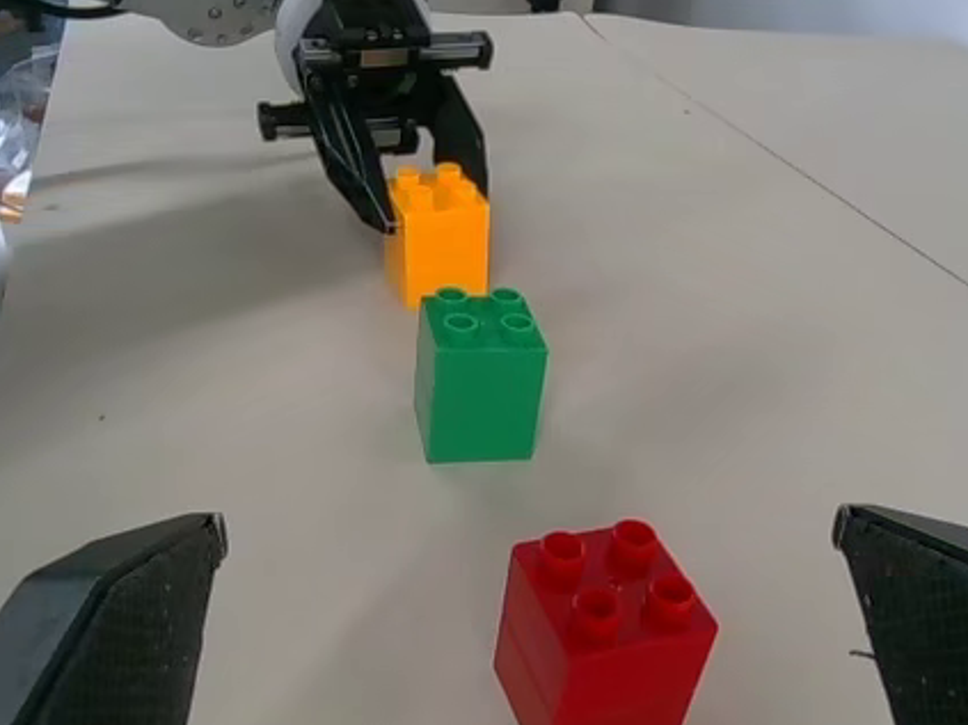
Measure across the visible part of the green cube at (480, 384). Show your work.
Actual size ≈ 4.7 cm
Opposite edges: (478, 460), (484, 298)
Size in the image = √((484 − 478)² + (460 − 298)²) = 162 px
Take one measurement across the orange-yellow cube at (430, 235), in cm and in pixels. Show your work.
Actual size ≈ 3.3 cm
Opposite edges: (394, 235), (488, 235)
Size in the image = 488 − 394 = 94 px
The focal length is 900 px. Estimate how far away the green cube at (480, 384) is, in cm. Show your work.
Distance from the camera = focal length × actual size / size in the image = 900 × 4.7 / 162 = 26.1 cm
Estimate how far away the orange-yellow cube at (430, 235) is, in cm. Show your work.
Distance from the camera = focal length × actual size / size in the image = 900 × 3.3 / 94 = 31.6 cm
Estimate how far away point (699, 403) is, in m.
0.298
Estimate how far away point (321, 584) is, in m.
0.219
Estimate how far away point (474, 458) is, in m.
0.263
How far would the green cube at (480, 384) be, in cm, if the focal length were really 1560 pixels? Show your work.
Distance from the camera = focal length × actual size / size in the image = 1560 × 4.7 / 162 = 45.3 cm
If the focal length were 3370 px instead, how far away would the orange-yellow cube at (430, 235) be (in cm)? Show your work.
Distance from the camera = focal length × actual size / size in the image = 3370 × 3.3 / 94 = 118.3 cm
